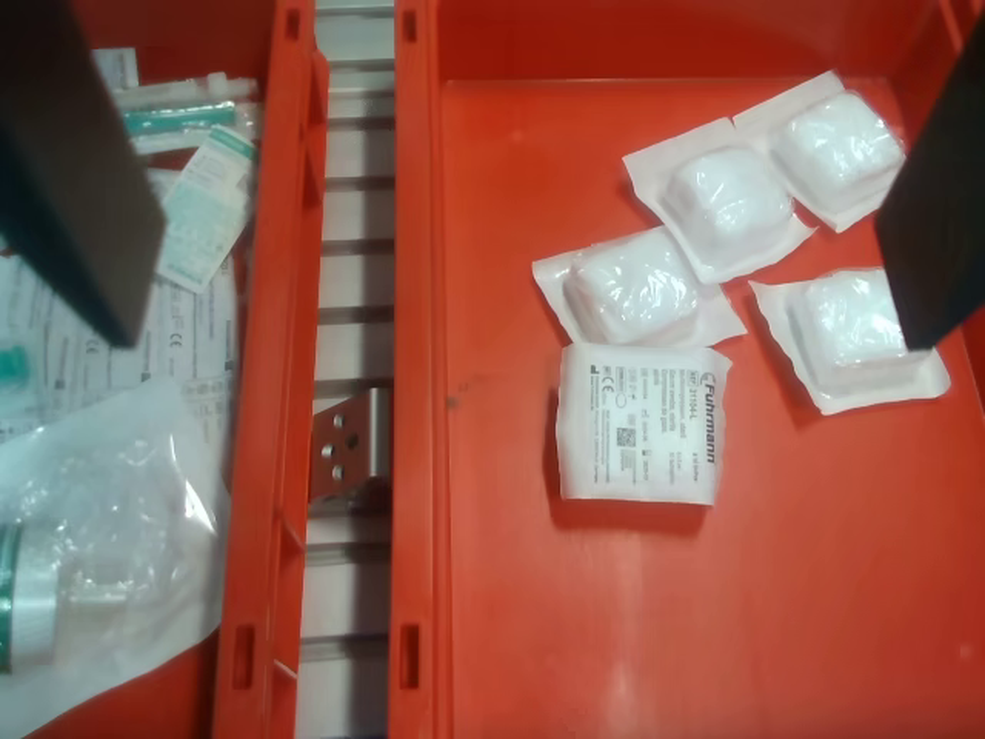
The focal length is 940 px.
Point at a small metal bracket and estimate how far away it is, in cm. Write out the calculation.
Pixel: (350, 431)
Opposite edges: (349, 491), (352, 399)
Size in the image = √((352 - 349)² + (491 - 399)²) = 92 px
Physical size ≈ 4.1 cm
Distance = focal length × physical size / size in the image = 940 × 4.1 / 92 = 41.9 cm
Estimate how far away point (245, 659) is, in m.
0.324
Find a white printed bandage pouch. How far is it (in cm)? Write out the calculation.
Pixel: (641, 411)
Opposite edges: (558, 419), (724, 427)
Size in the image = √((724 - 558)² + (427 - 419)²) = 166 px
Physical size ≈ 7.3 cm
Distance = focal length × physical size / size in the image = 940 × 7.3 / 166 = 41.3 cm
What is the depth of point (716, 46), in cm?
50.7
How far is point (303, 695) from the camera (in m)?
0.389
